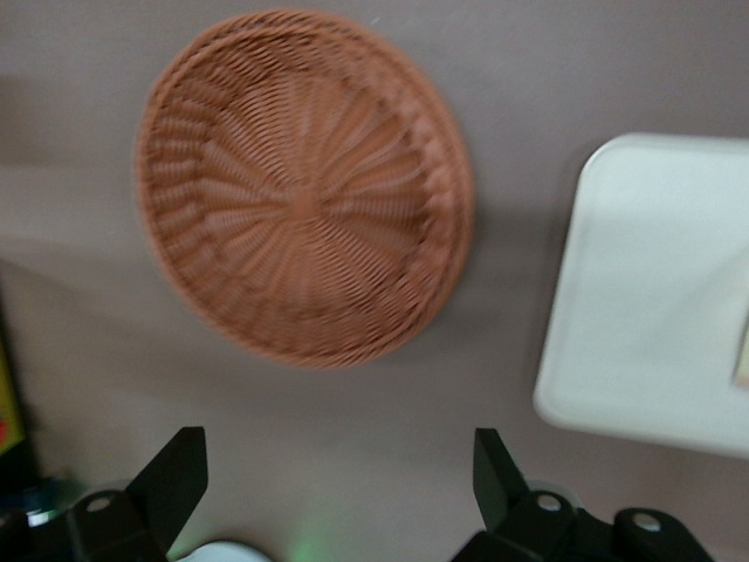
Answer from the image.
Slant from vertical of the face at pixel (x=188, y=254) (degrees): 31 degrees
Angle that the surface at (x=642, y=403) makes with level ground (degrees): 1 degree
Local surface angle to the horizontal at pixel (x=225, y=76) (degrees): 59 degrees
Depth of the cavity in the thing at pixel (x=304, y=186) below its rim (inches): 1.8 inches
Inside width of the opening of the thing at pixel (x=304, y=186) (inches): 10.8 inches
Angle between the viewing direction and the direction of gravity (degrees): 23 degrees
